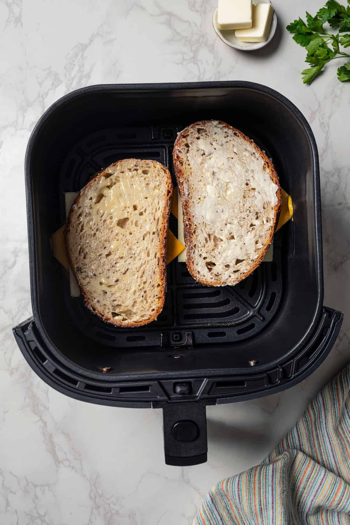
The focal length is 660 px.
Question: how far away is the rustic bread slice at (x=122, y=240) from the spot at (x=94, y=202)
Reply in plain English.
Answer: It's about 41 millimeters.

Question: depth of the rustic bread slice at (x=122, y=240)
Reply in plain English.
Answer: About 573 millimeters from the camera.

Question: Depth to the spot at (x=262, y=309), please. Reply in plain English.
Answer: I'd say 591 millimeters.

Question: distance from camera to the spot at (x=315, y=240)? Reply in plain English.
Answer: It's about 521 millimeters away.

Question: How far does the camera sit from the spot at (x=94, y=202)? Reply in plain English.
Answer: The camera is 571 millimeters from the spot at (x=94, y=202).

Question: So how far away from us is the spot at (x=304, y=34) in this picture? Reply in plain English.
Answer: 600 millimeters, roughly.

